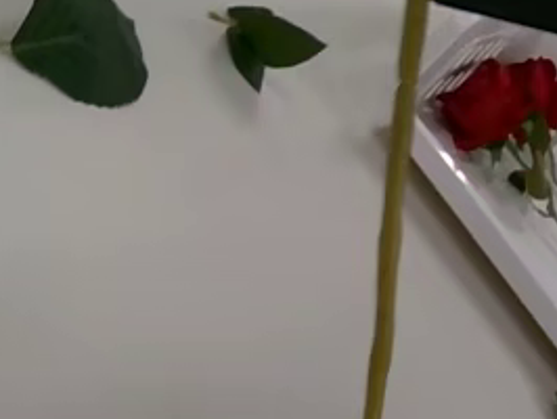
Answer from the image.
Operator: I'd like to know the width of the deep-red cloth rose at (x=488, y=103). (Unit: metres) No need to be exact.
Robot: 0.07 m, roughly.
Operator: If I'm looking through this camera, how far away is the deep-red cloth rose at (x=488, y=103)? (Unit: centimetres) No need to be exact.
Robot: I'd estimate 71 cm.
